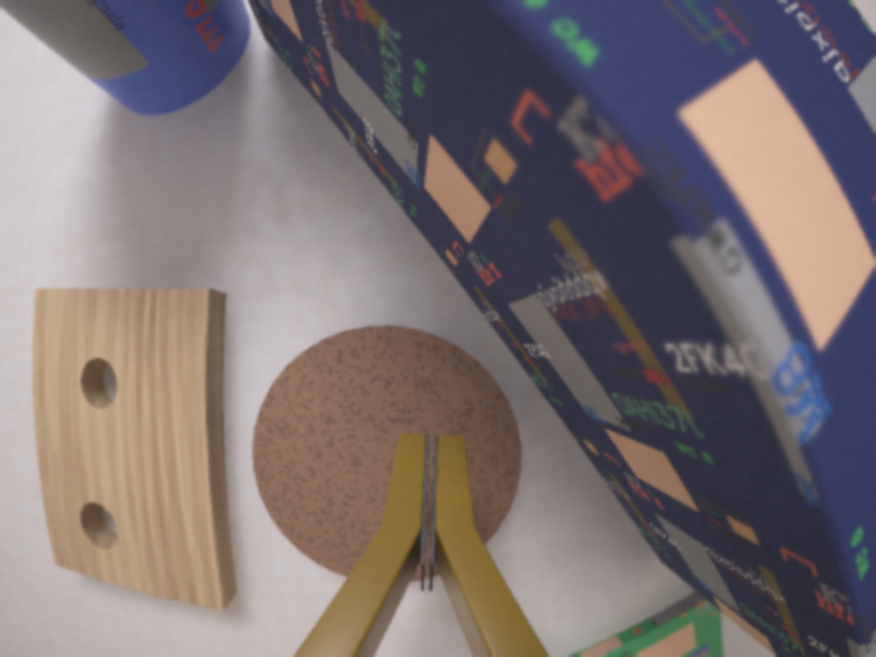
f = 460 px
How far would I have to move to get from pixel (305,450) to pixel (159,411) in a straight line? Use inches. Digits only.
1.9
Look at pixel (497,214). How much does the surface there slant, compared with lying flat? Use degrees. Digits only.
90
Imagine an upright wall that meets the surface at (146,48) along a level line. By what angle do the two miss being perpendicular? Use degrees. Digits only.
88
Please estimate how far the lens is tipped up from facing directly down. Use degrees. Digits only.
4
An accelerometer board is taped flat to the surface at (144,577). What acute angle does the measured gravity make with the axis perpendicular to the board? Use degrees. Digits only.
0
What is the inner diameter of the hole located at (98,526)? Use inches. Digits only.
0.7
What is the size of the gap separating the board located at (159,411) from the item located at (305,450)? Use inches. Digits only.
0.4
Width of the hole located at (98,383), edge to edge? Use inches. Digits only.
0.7
